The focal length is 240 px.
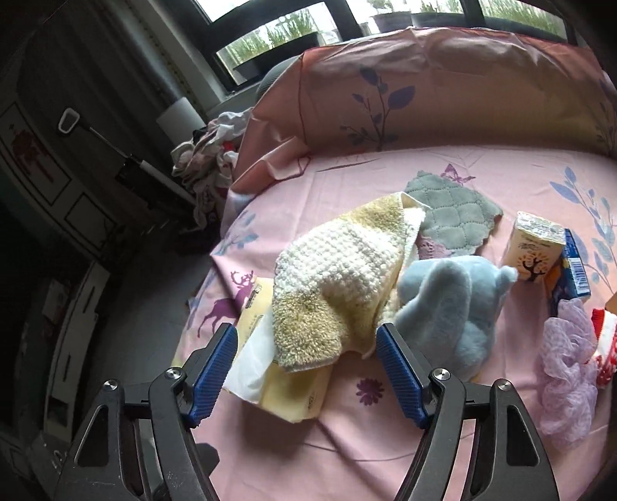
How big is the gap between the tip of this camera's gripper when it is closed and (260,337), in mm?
59

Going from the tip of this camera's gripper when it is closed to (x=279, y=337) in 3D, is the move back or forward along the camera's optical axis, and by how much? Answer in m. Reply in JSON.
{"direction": "forward", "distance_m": 0.024}

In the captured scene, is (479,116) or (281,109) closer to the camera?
(479,116)

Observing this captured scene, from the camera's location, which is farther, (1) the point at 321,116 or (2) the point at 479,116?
(1) the point at 321,116

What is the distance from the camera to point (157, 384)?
6.3 centimetres

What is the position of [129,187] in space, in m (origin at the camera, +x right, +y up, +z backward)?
(-0.774, 0.329, -0.784)

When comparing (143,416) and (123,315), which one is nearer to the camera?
(143,416)

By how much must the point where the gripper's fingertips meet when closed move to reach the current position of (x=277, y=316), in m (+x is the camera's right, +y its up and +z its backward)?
(-0.022, 0.000, -0.032)

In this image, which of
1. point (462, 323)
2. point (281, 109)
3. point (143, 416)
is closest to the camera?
point (143, 416)

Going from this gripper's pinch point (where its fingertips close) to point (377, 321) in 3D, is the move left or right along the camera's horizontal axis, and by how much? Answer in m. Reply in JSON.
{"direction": "right", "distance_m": 0.052}

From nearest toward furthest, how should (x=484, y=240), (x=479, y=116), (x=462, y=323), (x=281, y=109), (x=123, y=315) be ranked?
(x=462, y=323) < (x=484, y=240) < (x=479, y=116) < (x=281, y=109) < (x=123, y=315)

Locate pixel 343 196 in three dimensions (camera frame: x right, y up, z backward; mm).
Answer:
(52, 94, -323)

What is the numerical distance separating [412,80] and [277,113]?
0.263 meters

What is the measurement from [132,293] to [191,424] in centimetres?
155.2

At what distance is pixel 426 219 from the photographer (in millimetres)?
245

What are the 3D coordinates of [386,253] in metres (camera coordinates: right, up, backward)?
(0.062, 0.008, -0.179)

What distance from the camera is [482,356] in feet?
0.390

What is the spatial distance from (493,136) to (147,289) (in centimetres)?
155.5

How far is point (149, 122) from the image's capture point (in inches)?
31.84

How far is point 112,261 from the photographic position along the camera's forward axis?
136.4 cm

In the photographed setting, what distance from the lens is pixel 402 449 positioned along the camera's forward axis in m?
0.133

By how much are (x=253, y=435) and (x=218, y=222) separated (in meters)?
0.497

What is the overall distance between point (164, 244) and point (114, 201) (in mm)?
706

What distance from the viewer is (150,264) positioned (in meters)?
1.257

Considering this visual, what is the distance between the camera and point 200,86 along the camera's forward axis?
785mm

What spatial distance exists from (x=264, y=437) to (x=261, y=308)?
0.130 metres

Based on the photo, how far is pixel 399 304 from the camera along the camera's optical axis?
169mm
